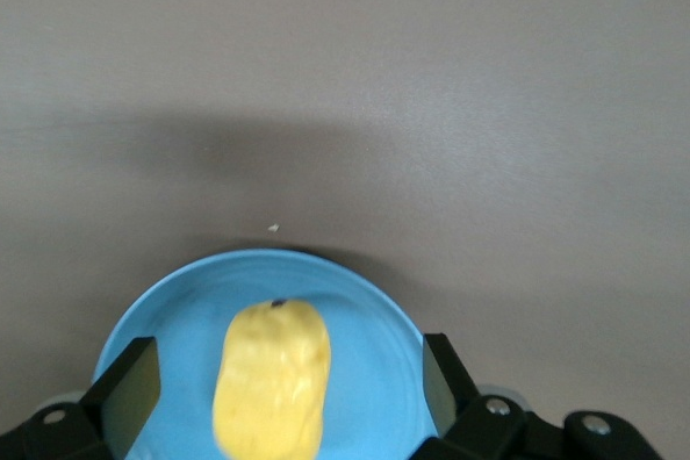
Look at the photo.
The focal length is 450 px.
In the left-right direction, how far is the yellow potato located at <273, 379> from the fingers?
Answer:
1.1 centimetres left
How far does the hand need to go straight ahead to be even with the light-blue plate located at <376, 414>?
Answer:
8.3 centimetres
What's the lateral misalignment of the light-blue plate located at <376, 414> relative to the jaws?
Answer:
4.4 centimetres right
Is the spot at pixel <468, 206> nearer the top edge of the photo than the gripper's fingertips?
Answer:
yes
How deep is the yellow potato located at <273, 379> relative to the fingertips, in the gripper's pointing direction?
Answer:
4.5 centimetres
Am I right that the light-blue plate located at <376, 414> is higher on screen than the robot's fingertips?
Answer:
no
